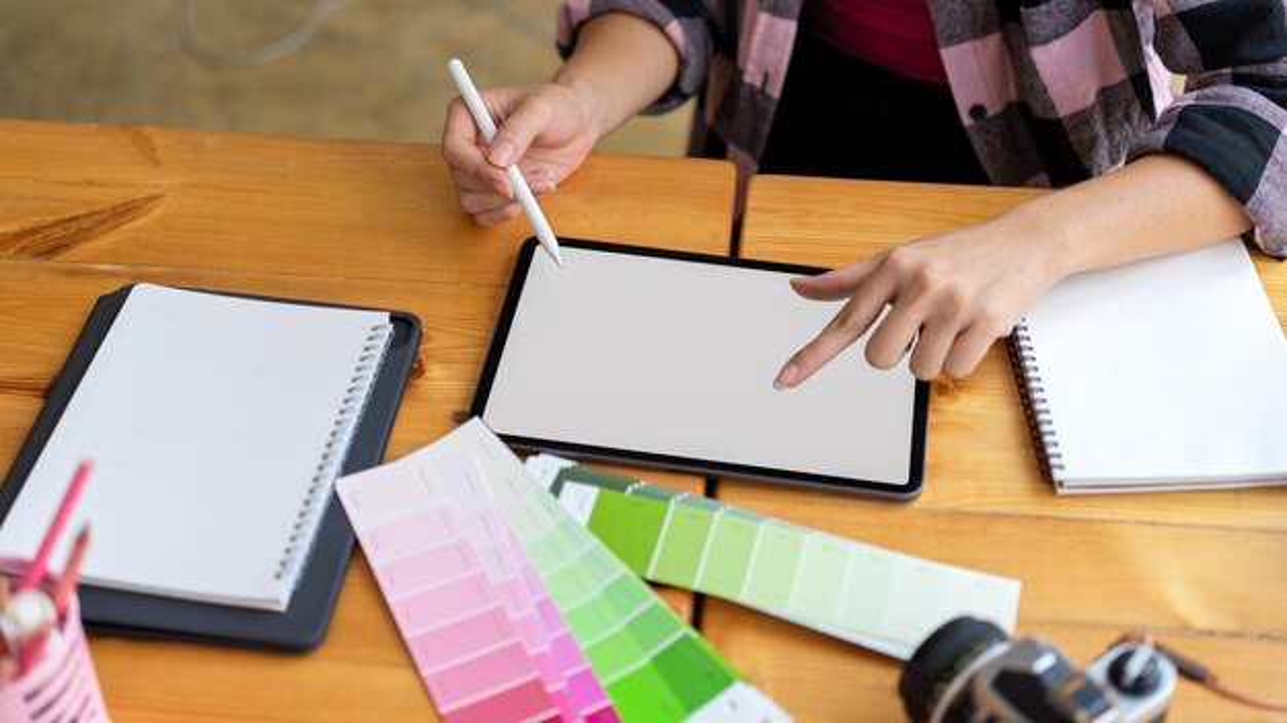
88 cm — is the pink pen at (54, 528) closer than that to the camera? no
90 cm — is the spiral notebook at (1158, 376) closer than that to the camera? no
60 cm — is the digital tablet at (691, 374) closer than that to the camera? no
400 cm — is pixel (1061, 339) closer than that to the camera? yes
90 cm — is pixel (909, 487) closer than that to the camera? no
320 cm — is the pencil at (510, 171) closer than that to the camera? yes
